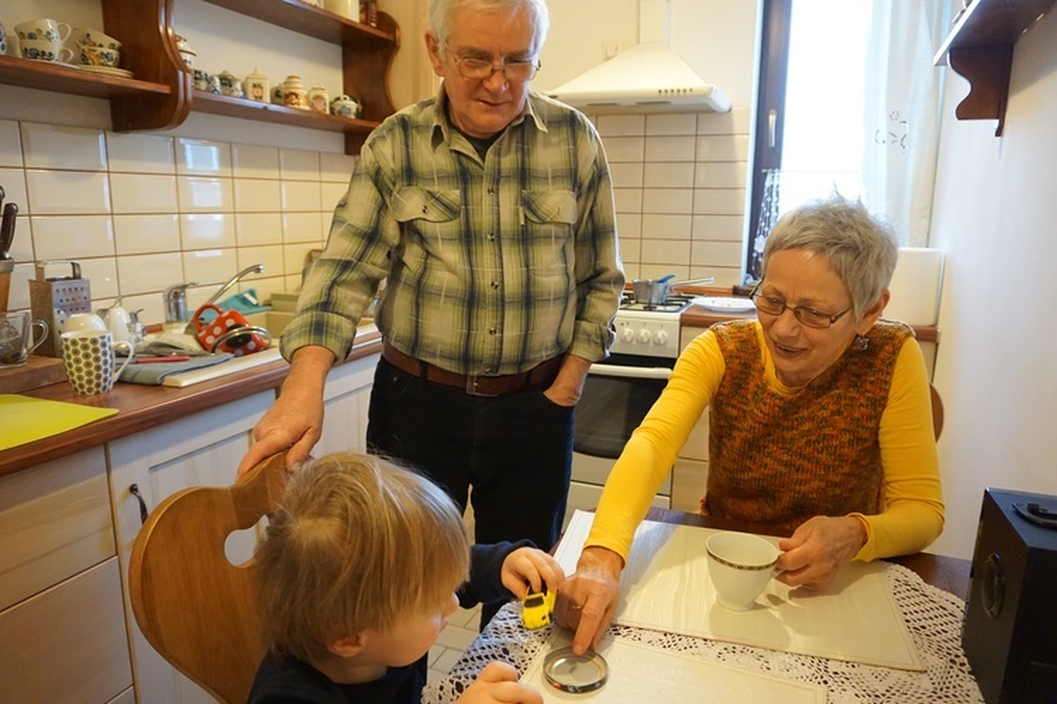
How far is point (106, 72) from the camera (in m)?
1.709
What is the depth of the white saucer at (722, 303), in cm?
273.2
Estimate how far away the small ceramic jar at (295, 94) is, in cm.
233.6
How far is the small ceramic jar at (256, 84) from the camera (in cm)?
221.5
